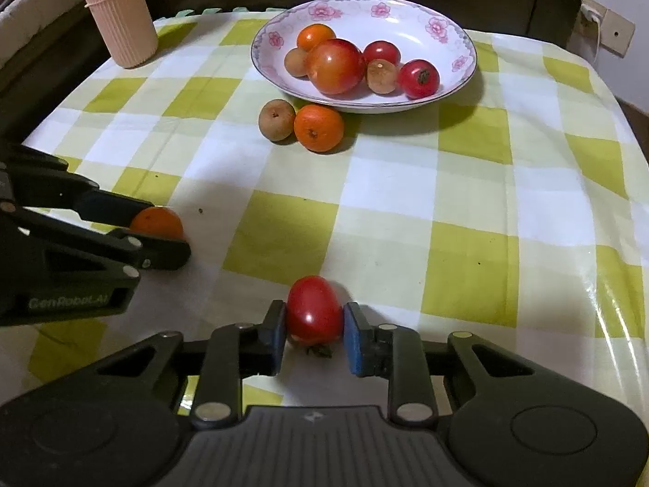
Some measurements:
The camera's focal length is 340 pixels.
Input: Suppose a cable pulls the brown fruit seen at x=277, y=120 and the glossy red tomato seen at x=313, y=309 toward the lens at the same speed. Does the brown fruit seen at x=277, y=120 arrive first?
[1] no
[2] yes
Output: 1
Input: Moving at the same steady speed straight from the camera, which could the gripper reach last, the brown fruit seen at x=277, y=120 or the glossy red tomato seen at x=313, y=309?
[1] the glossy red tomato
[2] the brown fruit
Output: 2
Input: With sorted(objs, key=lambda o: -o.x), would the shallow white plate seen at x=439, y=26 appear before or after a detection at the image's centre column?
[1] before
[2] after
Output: 1
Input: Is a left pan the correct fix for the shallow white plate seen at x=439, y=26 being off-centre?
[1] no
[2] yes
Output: 1
